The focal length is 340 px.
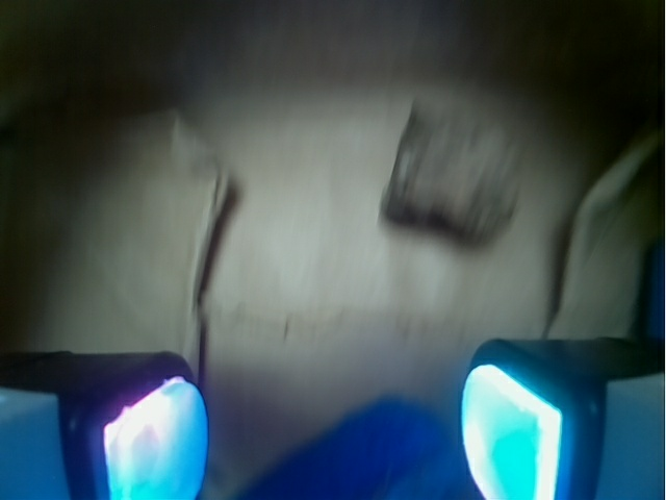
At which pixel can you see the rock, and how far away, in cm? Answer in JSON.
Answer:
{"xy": [453, 188], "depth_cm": 8.1}

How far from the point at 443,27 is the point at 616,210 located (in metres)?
0.075

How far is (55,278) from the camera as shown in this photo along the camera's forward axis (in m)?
0.112

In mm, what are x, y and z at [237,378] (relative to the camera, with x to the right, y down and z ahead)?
(-24, 38, 104)

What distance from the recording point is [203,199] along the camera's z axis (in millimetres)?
111

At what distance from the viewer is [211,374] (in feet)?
0.342

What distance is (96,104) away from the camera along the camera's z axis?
0.375ft

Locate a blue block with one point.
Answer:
[374, 459]

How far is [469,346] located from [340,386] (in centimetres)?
4.0

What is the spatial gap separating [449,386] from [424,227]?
0.048 m

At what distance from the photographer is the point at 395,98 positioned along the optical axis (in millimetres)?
109

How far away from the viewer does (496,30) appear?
0.313 feet

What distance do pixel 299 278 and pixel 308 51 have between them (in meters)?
0.070

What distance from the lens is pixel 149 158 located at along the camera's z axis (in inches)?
4.48

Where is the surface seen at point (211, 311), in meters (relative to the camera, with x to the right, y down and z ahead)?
(-0.033, 0.018, 0.107)

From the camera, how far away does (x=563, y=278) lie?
97 millimetres
